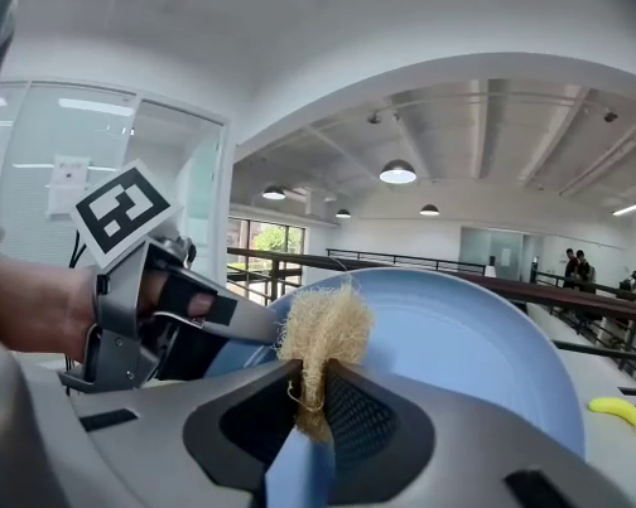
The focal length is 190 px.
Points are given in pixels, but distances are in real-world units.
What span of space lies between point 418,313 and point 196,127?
2589 millimetres

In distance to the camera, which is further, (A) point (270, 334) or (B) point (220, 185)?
(B) point (220, 185)

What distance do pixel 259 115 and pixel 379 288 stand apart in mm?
2333

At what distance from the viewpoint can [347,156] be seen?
483.7 cm

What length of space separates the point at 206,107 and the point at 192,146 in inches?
18.12

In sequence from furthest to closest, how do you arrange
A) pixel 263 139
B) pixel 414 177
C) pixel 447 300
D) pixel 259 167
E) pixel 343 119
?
1. pixel 259 167
2. pixel 343 119
3. pixel 414 177
4. pixel 263 139
5. pixel 447 300

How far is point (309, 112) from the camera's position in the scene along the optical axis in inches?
55.81

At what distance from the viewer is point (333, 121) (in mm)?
3416

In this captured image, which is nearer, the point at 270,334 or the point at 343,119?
the point at 270,334

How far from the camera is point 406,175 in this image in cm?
248.6

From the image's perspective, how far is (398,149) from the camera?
4.205 meters

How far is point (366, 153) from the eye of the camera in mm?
4596

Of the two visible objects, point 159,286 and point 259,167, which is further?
point 259,167

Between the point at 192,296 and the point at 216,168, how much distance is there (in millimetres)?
2242

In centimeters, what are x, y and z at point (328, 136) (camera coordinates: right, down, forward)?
(24.5, -268.5, 403.0)

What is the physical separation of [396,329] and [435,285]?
0.049m

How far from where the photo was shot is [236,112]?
6.200 feet

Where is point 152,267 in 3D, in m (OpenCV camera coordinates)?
(-0.111, 0.008, 0.104)

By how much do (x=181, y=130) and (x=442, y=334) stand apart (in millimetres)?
2631

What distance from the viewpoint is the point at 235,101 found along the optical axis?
185.9 cm

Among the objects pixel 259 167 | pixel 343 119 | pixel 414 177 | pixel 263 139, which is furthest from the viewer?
pixel 259 167

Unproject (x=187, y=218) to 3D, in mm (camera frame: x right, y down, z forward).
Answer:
(-1474, -420, 1913)

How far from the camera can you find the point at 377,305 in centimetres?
15.1
